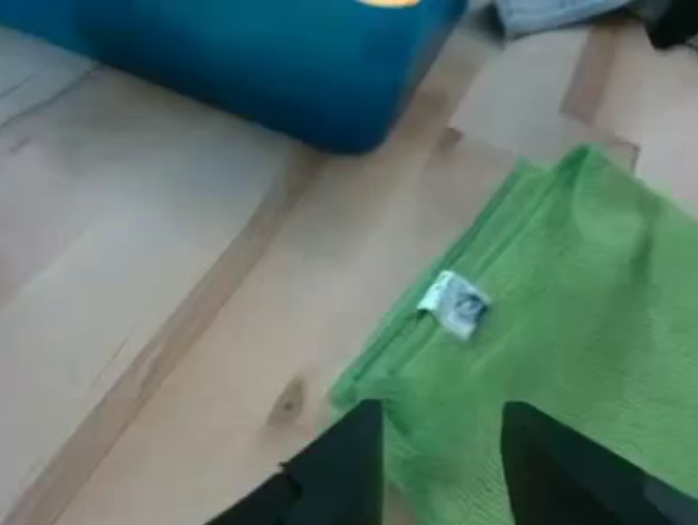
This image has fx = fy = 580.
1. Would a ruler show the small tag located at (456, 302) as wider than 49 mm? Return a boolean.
False
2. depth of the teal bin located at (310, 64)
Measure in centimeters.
I'd estimate 20.6 cm.
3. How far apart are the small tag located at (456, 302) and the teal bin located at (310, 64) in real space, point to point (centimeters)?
My estimate is 10.1 cm.
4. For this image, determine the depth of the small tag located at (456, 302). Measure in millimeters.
Estimated at 189 mm.
